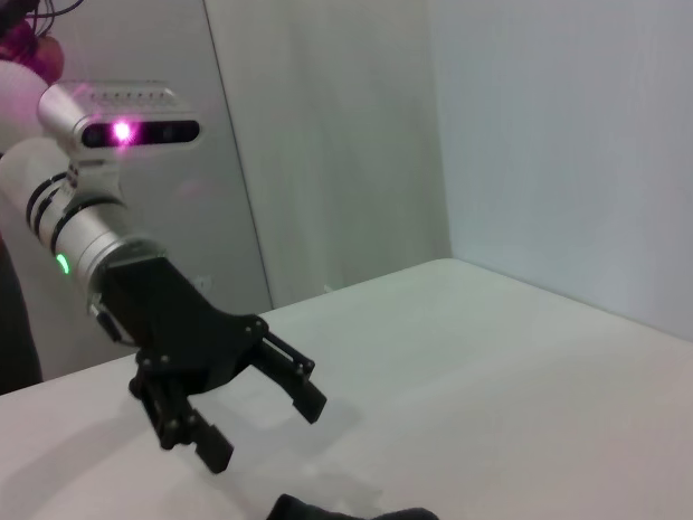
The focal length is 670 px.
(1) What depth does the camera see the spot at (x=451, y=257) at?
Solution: ~89.4cm.
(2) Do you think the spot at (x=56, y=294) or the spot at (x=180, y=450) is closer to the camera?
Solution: The spot at (x=180, y=450).
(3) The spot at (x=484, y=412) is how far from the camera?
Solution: ~52.8cm.
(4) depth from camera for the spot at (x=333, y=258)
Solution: ~166.8cm.
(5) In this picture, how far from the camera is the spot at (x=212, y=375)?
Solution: ~39.9cm.
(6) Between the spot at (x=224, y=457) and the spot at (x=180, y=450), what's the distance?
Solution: ~18.0cm.
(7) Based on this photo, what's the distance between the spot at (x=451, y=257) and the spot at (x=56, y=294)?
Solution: ~147.8cm.
